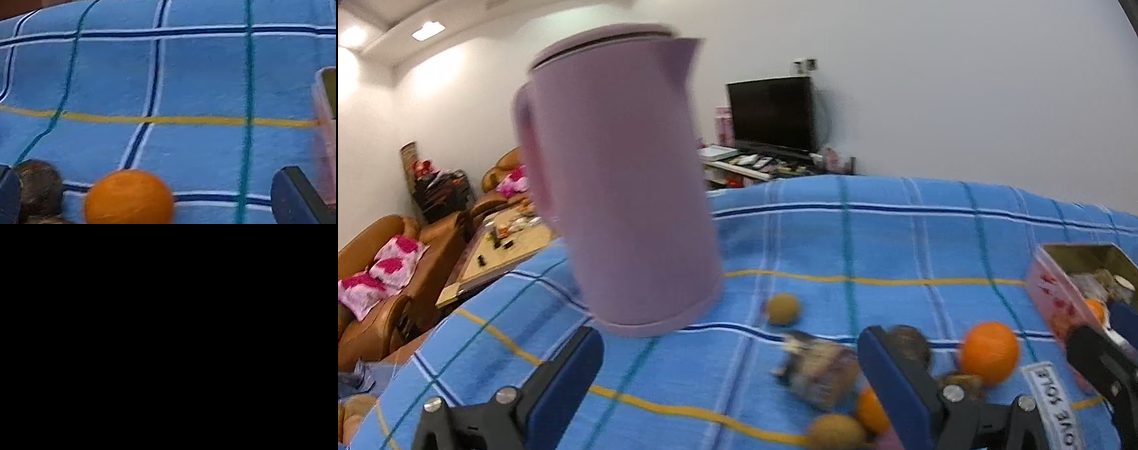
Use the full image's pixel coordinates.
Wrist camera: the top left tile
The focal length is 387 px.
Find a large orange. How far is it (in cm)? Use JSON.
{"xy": [130, 210], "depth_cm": 17.6}
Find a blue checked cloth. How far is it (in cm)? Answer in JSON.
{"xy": [203, 50], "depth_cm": 31.3}
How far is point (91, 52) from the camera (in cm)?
34.4
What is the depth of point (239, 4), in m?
0.325
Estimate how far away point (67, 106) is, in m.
0.323
